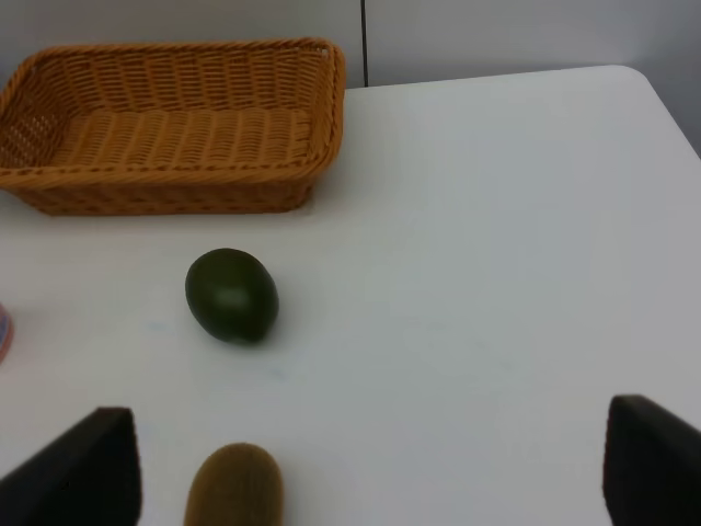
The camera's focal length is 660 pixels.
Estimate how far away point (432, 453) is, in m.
0.40
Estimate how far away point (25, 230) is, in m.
0.56
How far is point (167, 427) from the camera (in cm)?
42.3
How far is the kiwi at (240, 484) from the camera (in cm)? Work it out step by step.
Physical size: about 4.9 cm
Opposite edges: (192, 484), (283, 484)
Size in pixels = 283 - 192 = 91 px
Distance = focal length * physical size / size in pixels = 660 * 4.9 / 91 = 35.5 cm
